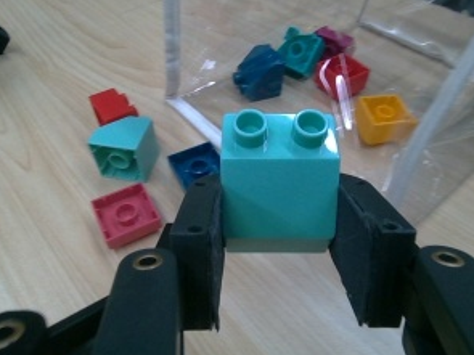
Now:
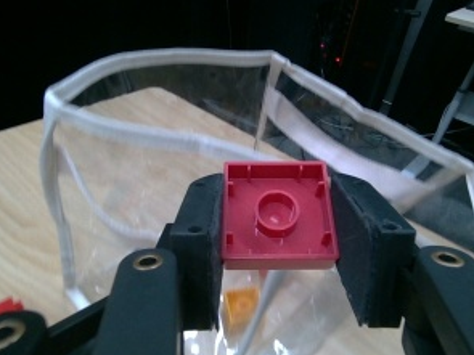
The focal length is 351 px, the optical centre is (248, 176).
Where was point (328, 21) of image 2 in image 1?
out of view
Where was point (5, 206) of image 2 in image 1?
[89, 31]
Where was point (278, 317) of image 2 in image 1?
hidden
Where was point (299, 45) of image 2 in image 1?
out of view
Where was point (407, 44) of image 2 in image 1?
out of view
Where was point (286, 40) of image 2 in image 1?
out of view
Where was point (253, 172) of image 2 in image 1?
moved
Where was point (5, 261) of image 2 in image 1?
[98, 75]
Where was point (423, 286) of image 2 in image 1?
on the gripper
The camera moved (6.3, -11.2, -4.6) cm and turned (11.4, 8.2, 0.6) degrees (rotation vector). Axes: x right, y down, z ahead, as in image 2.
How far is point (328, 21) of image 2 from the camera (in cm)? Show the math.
Same point in image 1: out of view, so can't triangulate
Depth by eye ≈ 193.3 cm
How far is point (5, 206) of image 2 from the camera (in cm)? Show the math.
Same point in image 1: (89, 31)
Lens distortion: small
Without the rotation = (89, 31) rotated by (-11.4, -8.2, -0.6) degrees = (35, 102)
Shift in y = 102 − 206 = -104 px
Pixels from centre = 102 − 176 = -74 px
Depth = (focal length × move down − pixels from centre × move ahead) / shift = (351 × (-11.2) − (-74) × (-4.6)) / (-104) = (-3931.2 − 340.4) / (-104) = -4271.6 / (-104) = 41.1 cm
